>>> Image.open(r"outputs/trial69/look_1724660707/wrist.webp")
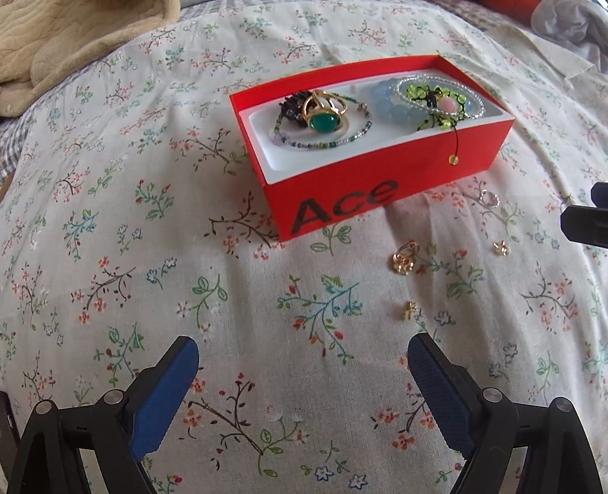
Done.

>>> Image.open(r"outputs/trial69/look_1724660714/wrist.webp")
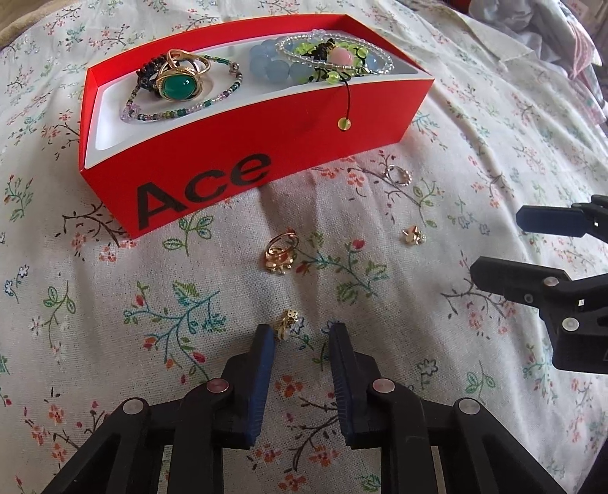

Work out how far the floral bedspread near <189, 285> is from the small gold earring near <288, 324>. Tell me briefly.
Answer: Approximately 1.9 inches.
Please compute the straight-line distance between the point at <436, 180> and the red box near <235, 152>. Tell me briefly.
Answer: Estimated: 5.1 inches.
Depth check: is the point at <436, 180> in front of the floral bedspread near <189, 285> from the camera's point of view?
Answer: No
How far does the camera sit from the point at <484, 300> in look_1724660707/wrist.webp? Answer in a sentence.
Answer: The camera is 5.6 inches from the point at <484, 300> in look_1724660707/wrist.webp.
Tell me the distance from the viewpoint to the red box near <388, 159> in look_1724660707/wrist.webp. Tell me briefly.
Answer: Maybe 5.4 inches.
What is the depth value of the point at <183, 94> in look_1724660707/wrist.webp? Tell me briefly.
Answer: Looks like 10.7 inches.
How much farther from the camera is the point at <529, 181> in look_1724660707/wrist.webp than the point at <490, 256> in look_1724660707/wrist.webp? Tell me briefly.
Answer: Just about 1.0 inches.
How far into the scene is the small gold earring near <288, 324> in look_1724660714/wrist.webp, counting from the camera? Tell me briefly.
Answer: 4.7 inches from the camera.
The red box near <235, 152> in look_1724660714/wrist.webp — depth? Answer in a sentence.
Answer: That's 4.4 inches.
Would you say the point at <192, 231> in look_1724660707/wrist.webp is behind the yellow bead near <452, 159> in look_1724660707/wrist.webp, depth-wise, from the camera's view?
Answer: Yes
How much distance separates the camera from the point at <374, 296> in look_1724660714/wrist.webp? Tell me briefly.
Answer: Maybe 5.0 inches.
